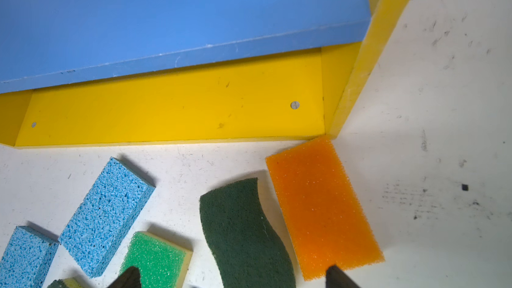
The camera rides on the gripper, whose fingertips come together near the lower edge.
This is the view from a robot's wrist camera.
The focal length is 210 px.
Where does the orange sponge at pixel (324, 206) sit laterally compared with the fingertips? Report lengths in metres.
0.088 metres to the right

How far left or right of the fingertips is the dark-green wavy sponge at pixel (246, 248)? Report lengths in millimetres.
14 millimetres to the right

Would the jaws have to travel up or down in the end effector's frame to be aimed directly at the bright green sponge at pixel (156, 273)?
down

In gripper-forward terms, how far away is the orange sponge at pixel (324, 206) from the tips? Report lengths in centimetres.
8.9 centimetres

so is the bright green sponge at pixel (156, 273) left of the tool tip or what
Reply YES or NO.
YES

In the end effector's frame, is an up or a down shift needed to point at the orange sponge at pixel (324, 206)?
down

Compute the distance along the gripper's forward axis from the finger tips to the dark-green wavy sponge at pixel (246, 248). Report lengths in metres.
0.076 metres

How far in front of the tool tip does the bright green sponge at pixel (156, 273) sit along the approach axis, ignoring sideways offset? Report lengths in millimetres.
81 millimetres

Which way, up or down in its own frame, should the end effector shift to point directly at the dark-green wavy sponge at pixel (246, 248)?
down

